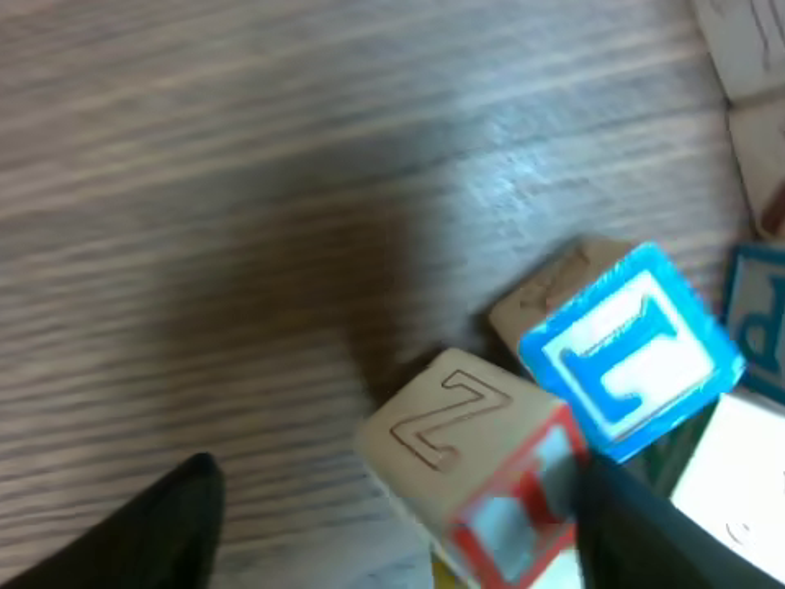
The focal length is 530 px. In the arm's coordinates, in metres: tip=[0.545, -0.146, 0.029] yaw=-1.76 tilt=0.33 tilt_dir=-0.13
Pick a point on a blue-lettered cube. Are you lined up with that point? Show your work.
Blue-lettered cube: at (632, 347)
Spot straight below the gripper: (386, 484)
Error right in the picture ≈ 0.042 m
Error up in the picture ≈ 0.026 m
Picture right, in the arm's axes = (cos(yaw), sin(yaw)) = (cos(-1.76), sin(-1.76)) = (-0.188, -0.982)
Picture up, in the arm's axes = (-sin(yaw), cos(yaw)) = (0.982, -0.188)
Move = error right × picture right + error up × picture up = 0.042 × (-0.188, -0.982) + 0.026 × (0.982, -0.188) = (0.018, -0.046) m
Target = tip + move = (0.545, -0.146) + (0.018, -0.046) = (0.563, -0.192) m
Distance to move = √(0.018² + (-0.046)²) = 0.049 m
Lined up (within 0.02 m)? 0.049 ≥ 0.02, so no
